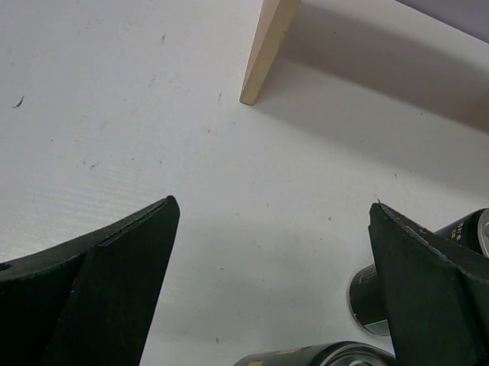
Q: At what distance from the camera does the dark can at 344,360 appear? (in inches) Leave out the unit.
A: 5.4
Q: What's the lateral misalignment of the dark can at 344,360 relative to the jaws? (in inches) Leave out the unit. Use signs: + is left.
A: -1.2
